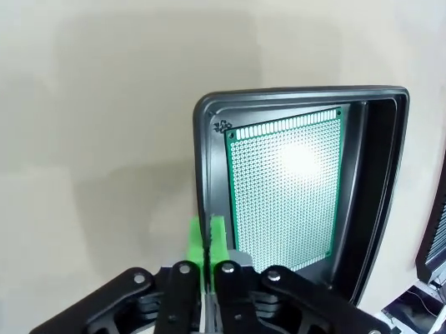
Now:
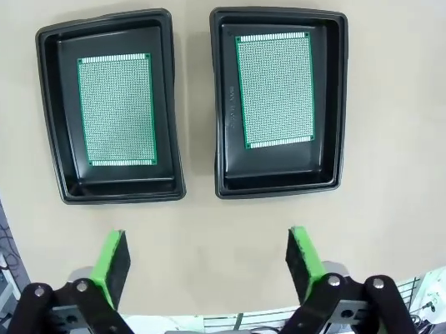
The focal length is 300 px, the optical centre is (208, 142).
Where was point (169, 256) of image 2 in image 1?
out of view
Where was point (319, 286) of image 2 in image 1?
on the gripper
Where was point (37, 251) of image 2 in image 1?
out of view
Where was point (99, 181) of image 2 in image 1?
out of view
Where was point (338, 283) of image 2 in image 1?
on the gripper
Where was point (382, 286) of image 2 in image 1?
on the gripper
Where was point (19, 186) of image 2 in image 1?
out of view
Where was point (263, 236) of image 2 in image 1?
out of view
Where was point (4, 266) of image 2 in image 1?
out of view
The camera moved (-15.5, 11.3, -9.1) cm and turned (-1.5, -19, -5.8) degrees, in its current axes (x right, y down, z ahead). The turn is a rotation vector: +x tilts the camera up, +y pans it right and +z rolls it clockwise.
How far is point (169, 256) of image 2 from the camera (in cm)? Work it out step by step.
Match in image 1: out of view, so can't triangulate
Depth: about 36.5 cm
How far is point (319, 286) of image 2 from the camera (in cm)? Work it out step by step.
Match in image 1: it moves with the camera, so can't triangulate
Depth: about 9.3 cm
